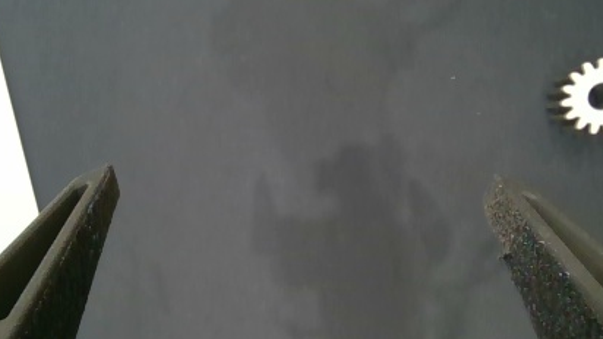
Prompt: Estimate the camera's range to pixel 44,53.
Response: Looks like 353mm.

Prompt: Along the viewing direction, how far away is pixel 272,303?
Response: Approximately 349mm.

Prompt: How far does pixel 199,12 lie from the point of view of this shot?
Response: About 339mm from the camera.

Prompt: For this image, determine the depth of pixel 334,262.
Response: Pixel 334,262 sits about 342mm away.

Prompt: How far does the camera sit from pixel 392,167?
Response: The camera is 332mm from pixel 392,167.

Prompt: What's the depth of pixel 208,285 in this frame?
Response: That's 354mm.

